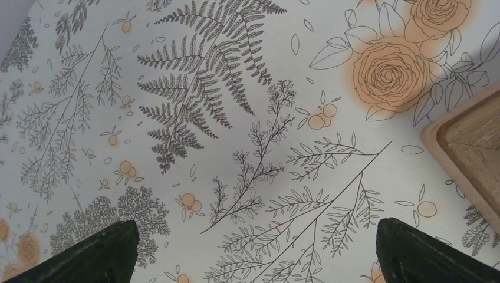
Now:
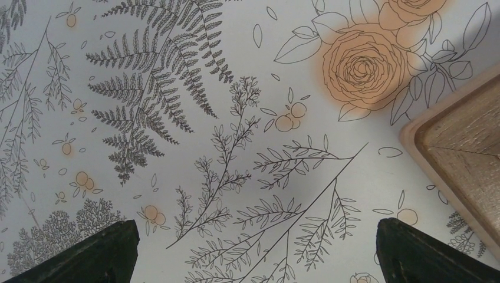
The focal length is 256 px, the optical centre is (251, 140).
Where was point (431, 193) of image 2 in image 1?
[450, 187]
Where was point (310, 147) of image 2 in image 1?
[339, 143]
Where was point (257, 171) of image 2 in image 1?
[289, 164]
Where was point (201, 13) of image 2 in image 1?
[245, 24]
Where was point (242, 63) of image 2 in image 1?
[279, 68]
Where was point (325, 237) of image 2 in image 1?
[350, 225]
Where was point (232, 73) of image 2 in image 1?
[271, 77]
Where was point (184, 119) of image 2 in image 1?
[225, 116]
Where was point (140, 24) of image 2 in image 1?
[189, 31]
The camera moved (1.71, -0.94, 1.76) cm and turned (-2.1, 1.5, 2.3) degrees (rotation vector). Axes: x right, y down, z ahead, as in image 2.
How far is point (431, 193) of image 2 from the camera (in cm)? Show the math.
Match in image 1: (450, 187)
Lens distortion: small
Without the rotation = (450, 187) rotated by (2.1, -1.5, -2.3) degrees = (440, 169)
Shift in y = 169 - 193 = -24 px
Pixels from centre = 169 - 140 = 29 px
Depth = (focal length × move down - pixels from centre × move ahead) / shift = (256 × (-0.94) - 29 × 1.76) / (-24) = (-240.64 - 51.04) / (-24) = -291.68 / (-24) = 12.2 cm
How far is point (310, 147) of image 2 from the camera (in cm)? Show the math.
Match in image 1: (339, 143)
Lens distortion: small
Without the rotation = (339, 143) rotated by (2.1, -1.5, -2.3) degrees = (331, 130)
Shift in x = 331 - 310 = 21 px
Pixels from centre = 331 - 251 = 80 px
Depth = (focal length × move right - pixels from centre × move ahead) / shift = (256 × 1.71 - 80 × 1.76) / 21 = (437.76 - 140.8) / 21 = 296.96 / 21 = 14.1 cm
